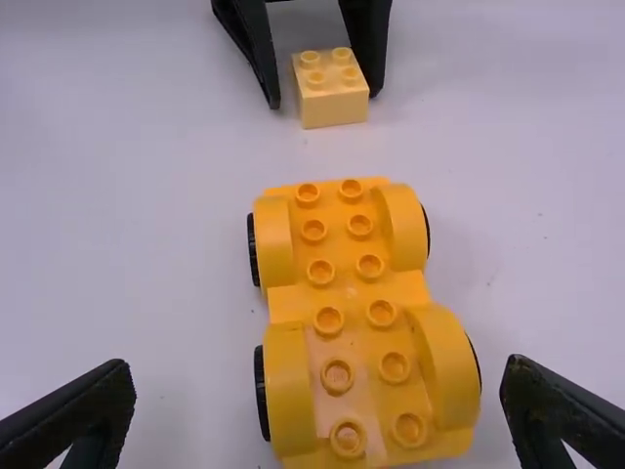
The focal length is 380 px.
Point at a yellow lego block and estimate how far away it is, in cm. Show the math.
Pixel: (333, 88)
Edge pixels: (327, 51), (337, 125)
Size in the image = sqrt((337 - 327)^2 + (125 - 51)^2) = 75 px
Real size: about 3.8 cm
Distance = focal length * real size / size in the image = 380 * 3.8 / 75 = 19.3 cm
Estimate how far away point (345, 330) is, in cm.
11.5
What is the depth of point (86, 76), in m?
0.215
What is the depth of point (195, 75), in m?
0.216
